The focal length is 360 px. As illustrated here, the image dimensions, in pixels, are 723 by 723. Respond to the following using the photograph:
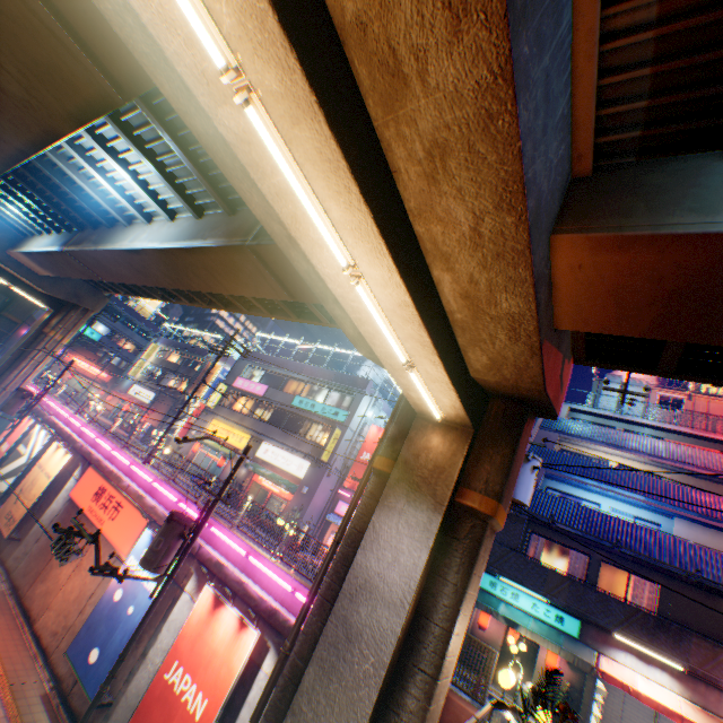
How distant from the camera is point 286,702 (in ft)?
24.4

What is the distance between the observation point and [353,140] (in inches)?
144

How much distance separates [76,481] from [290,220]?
69.8 ft

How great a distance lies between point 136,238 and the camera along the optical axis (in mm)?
13211

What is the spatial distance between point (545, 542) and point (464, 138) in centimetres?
2066

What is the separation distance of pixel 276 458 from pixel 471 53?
28.2m

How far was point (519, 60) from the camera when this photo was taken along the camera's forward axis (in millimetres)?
2980

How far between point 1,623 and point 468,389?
20.2 metres

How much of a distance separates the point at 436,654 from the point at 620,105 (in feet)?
30.7

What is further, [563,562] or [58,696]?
[563,562]

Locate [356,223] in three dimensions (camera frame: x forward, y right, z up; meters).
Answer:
(4.32, -0.06, 1.66)

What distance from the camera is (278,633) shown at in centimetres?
1045

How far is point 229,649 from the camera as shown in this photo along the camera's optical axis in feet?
33.3

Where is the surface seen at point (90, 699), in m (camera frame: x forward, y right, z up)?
(11.09, -8.30, -10.38)

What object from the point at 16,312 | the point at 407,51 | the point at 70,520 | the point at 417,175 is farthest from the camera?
the point at 16,312

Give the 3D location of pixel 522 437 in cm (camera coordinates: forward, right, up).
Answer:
(873, 389, -184)

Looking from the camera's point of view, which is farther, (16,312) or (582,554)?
(16,312)

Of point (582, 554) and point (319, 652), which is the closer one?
point (319, 652)

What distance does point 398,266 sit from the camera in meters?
4.72

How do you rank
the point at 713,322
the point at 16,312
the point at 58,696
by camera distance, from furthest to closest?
1. the point at 16,312
2. the point at 58,696
3. the point at 713,322

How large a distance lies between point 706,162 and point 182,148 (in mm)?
10283

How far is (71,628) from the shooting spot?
1373 cm

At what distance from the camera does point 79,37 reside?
574 cm
